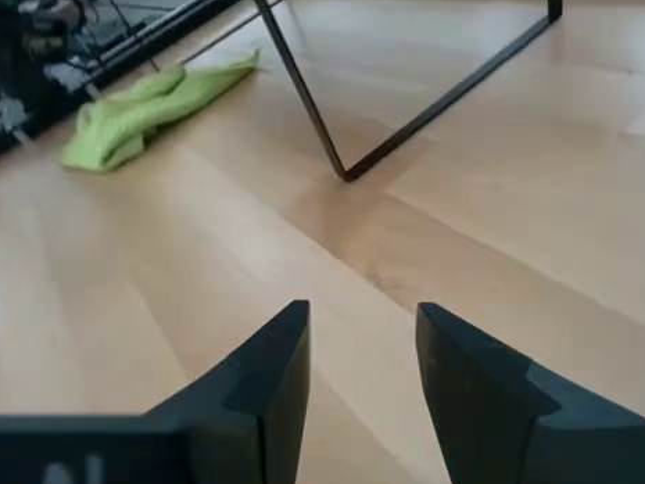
If you measured straight from the spot at pixel <20, 18> to the spot at pixel <334, 142> with a ruler, what would you get (mm)? Answer: It comes to 398 mm.
Estimate, in the real 3D scene, the distance from the spot at pixel <308, 125> to the spot at pixel <126, 131>. Answer in mm. Answer: approx 182 mm
How much distance separates the camera from the spot at pixel <20, 18> (mm)? Answer: I'd estimate 470 mm.
Tell me which of the spot at pixel <201, 351> and the spot at pixel <334, 142> sits nearer to the lens. Answer: The spot at pixel <201, 351>, by the look of it.
How far off is the spot at pixel <591, 370> from whoever took this picture (mm)? Answer: About 149 mm.
What is the direct line distance between the spot at pixel <201, 351> and the spot at pixel <81, 254> (mm)? Answer: Close to 170 mm.
